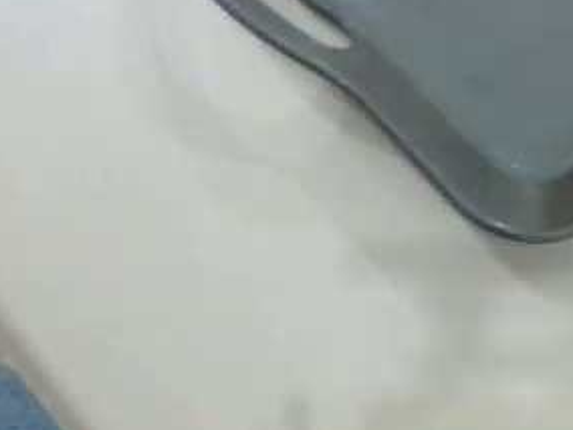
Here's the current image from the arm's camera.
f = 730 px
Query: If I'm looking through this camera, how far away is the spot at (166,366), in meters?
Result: ~0.27 meters
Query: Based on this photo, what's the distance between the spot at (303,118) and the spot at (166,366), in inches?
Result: ~4 inches
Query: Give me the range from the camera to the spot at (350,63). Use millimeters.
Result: ~241 millimeters
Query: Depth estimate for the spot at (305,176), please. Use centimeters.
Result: ~26 centimeters
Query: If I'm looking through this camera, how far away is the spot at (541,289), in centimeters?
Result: ~24 centimeters
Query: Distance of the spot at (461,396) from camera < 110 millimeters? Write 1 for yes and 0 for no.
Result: 0
